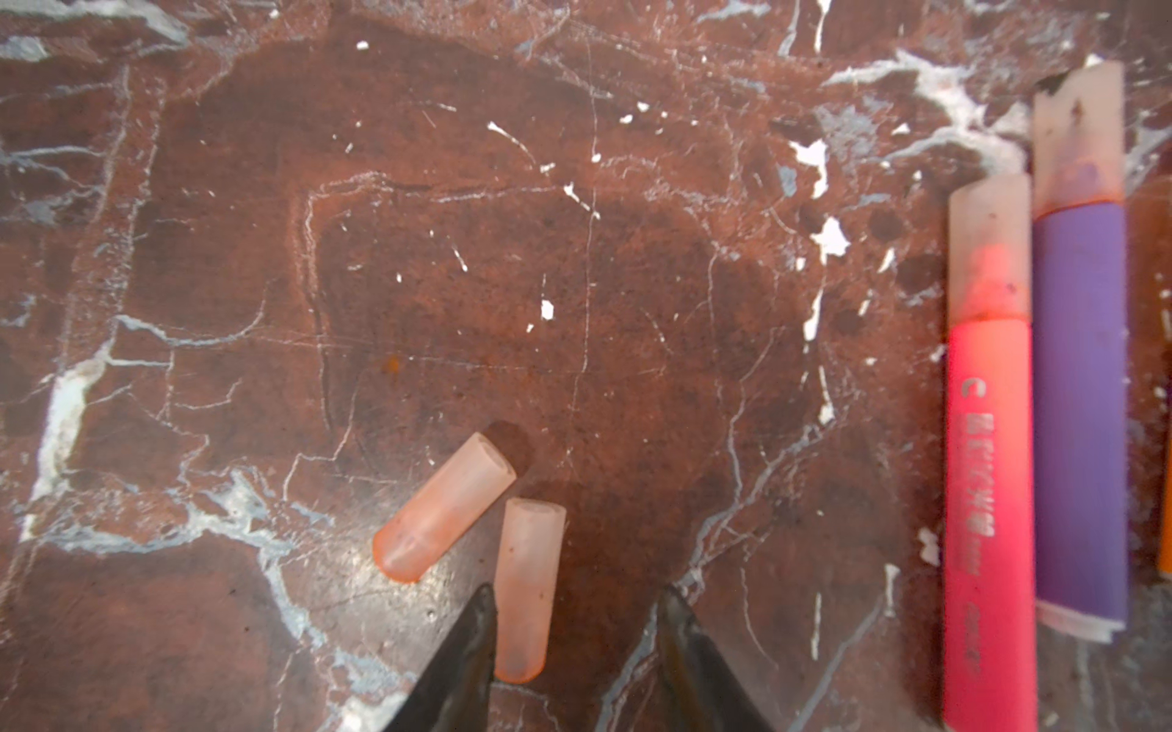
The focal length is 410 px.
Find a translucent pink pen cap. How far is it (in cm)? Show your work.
Pixel: (991, 204)
Endpoints: (989, 177), (989, 319)
Apparent size = 319 - 177 = 142 px
True size ≈ 3.5 cm
Distance = focal length * true size / apparent size = 410 * 3.5 / 142 = 10.1 cm
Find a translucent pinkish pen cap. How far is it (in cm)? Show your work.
Pixel: (470, 481)
Endpoints: (419, 489), (463, 532)
Apparent size = sqrt((463 - 419)^2 + (532 - 489)^2) = 62 px
True size ≈ 1.5 cm
Distance = focal length * true size / apparent size = 410 * 1.5 / 62 = 9.9 cm
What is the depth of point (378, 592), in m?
0.111
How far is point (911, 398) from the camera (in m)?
0.113
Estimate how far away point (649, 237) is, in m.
0.119
